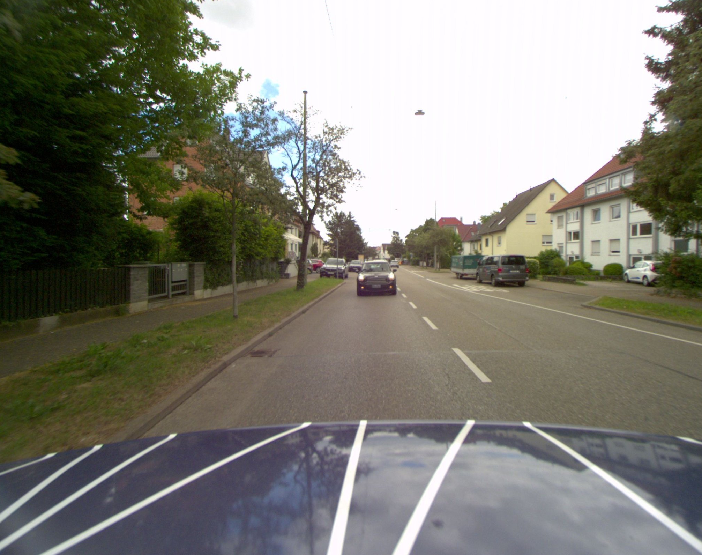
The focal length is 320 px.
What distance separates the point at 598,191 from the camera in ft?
86.2

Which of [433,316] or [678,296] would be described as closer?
[433,316]

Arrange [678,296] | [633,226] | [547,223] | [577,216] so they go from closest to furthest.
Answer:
[678,296] < [633,226] < [577,216] < [547,223]

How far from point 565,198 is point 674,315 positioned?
28.8 metres

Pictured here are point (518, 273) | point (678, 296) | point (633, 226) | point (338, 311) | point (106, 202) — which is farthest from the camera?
point (633, 226)

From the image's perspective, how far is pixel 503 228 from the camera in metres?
39.7

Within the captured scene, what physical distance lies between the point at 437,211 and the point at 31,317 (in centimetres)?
4534

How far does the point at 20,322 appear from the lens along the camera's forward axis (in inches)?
233

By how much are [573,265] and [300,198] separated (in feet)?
84.8

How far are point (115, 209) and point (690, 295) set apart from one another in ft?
59.6

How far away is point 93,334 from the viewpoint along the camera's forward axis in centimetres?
679

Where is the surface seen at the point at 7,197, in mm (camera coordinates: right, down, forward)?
(-5550, -1316, 5329)

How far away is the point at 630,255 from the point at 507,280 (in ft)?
40.0

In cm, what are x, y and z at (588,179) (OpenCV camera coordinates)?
(2421, -994, 3078)

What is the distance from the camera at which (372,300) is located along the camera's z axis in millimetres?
13564

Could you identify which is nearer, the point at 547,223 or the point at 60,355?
the point at 60,355

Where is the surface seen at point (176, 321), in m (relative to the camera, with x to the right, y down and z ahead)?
(-4.32, 1.07, 8.18)

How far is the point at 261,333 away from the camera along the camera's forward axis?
284 inches

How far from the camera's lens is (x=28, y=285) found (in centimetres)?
599

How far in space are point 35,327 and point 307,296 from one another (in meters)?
8.17

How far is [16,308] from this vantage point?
6251mm

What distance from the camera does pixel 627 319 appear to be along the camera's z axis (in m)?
8.68

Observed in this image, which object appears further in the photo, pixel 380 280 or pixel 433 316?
pixel 380 280
